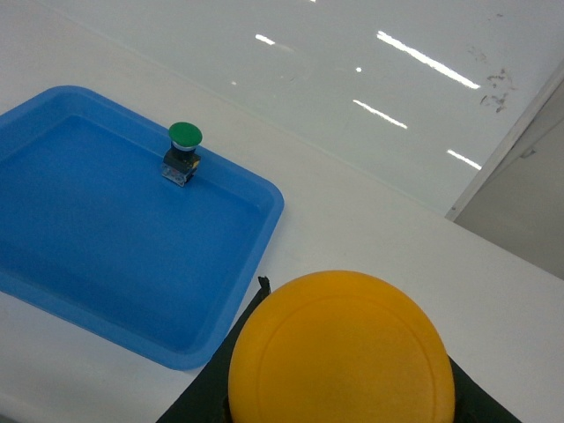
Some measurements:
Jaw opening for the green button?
Approximately 36 millimetres.
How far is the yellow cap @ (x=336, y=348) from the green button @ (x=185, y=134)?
Approximately 380 millimetres.
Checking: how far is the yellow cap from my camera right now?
Approximately 63 millimetres.
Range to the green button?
Approximately 401 millimetres.
